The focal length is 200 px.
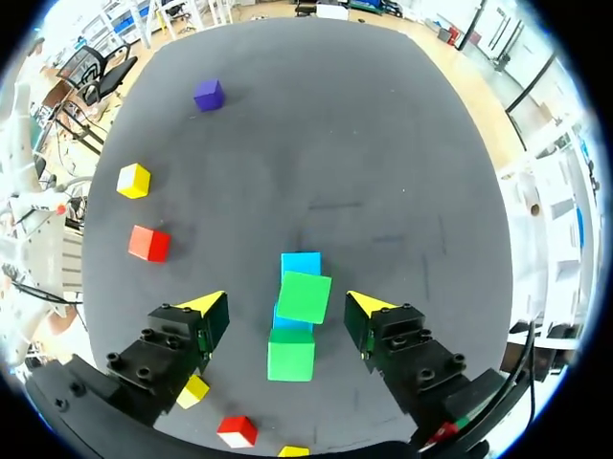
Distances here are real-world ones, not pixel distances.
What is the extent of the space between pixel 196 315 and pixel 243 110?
0.23m

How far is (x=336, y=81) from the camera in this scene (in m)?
0.23

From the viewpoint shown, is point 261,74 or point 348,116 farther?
point 261,74

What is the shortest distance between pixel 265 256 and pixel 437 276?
0.587ft

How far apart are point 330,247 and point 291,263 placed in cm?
4.8

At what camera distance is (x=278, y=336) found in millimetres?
122

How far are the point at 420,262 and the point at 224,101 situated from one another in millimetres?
301

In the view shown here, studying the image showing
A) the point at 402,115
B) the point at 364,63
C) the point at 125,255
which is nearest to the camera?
the point at 125,255

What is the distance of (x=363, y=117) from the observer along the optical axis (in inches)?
8.32

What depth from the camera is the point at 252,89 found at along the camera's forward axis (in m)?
0.22

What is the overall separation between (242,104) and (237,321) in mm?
246

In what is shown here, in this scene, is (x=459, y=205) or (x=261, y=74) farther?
(x=261, y=74)

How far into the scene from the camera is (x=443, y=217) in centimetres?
18.4

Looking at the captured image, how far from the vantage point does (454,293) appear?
165mm

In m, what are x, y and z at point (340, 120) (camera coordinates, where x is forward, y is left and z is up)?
(0.210, -0.054, 0.120)

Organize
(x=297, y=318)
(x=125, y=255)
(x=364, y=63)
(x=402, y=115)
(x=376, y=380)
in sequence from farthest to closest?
(x=364, y=63) → (x=402, y=115) → (x=125, y=255) → (x=376, y=380) → (x=297, y=318)

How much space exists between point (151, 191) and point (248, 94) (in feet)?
0.57

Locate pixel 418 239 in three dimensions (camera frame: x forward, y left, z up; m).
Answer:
(0.180, -0.127, -0.017)

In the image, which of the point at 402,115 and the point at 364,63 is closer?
the point at 402,115

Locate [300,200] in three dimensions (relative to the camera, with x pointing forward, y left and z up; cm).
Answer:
(19.0, -0.6, 2.1)

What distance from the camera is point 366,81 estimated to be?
22.7 cm

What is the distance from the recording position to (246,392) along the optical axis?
14.7 centimetres

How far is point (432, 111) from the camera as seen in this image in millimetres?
218
